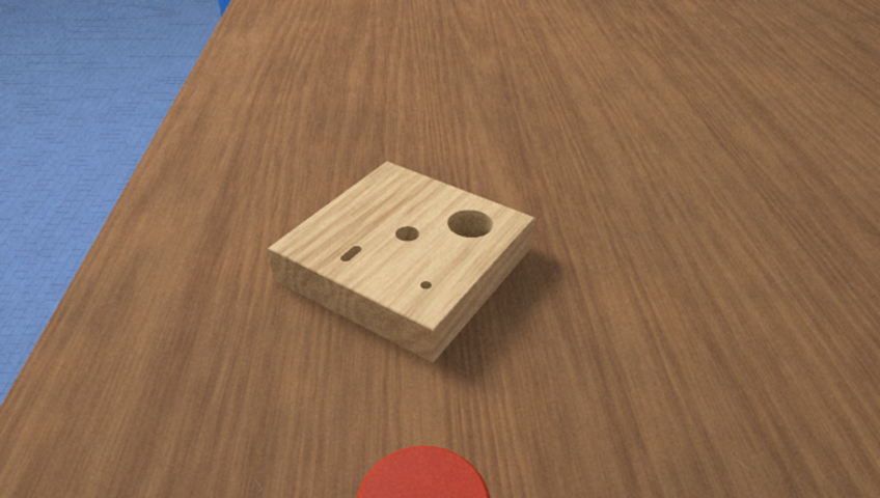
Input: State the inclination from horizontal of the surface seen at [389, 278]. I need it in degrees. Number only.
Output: 0
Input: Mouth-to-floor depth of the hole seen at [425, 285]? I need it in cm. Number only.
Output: 0.3
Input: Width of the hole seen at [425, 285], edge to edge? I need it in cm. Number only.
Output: 0.5
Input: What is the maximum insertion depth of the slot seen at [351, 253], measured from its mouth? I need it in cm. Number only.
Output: 0.6
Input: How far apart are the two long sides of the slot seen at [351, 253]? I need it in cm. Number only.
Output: 0.5
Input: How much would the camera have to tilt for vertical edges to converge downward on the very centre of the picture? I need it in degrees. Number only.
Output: 50
